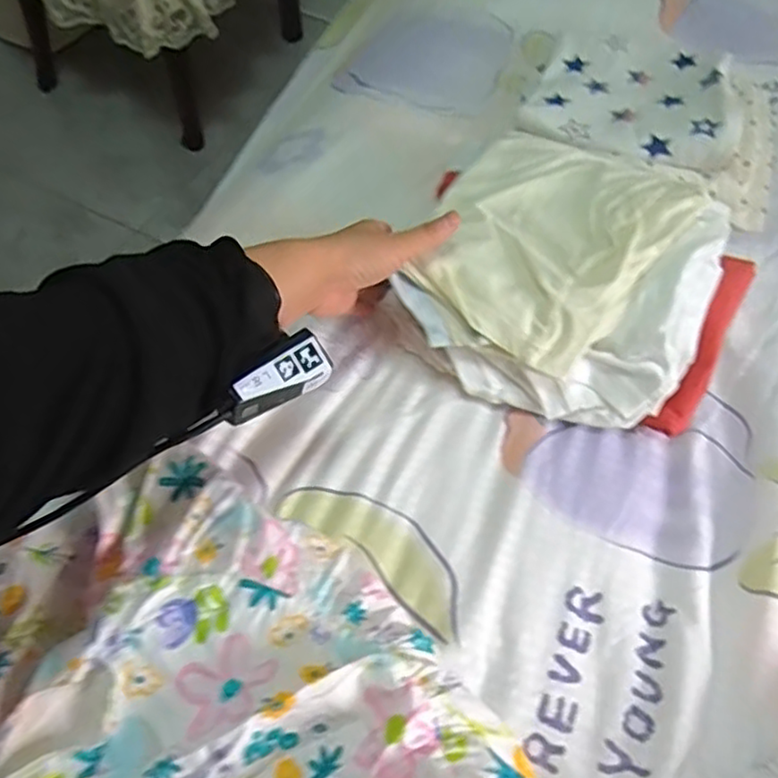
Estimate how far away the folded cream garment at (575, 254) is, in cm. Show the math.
Edges: (664, 168), (515, 359)
Actual size ~ 19.1 cm
Size in the image = sqrt((664 - 515)**2 + (359 - 168)**2) = 242 px
Focal length ~ 680 px
Depth = focal length * actual size / size in the image = 680 * 19.1 / 242 = 53.7 cm
